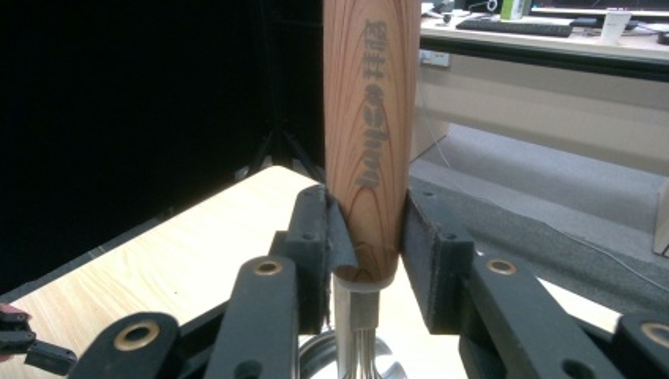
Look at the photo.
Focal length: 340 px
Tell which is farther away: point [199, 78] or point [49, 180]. Point [199, 78]
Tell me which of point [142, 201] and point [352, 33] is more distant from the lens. Point [142, 201]
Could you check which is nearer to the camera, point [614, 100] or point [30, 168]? Point [30, 168]
